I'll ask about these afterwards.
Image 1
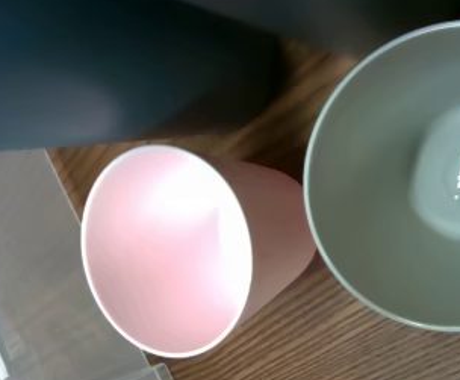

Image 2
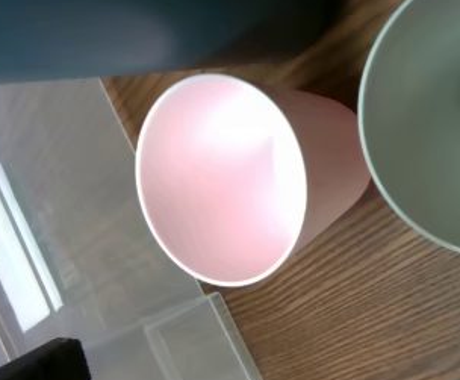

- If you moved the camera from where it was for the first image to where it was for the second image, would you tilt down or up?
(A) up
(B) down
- B
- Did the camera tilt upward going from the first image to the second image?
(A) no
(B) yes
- A
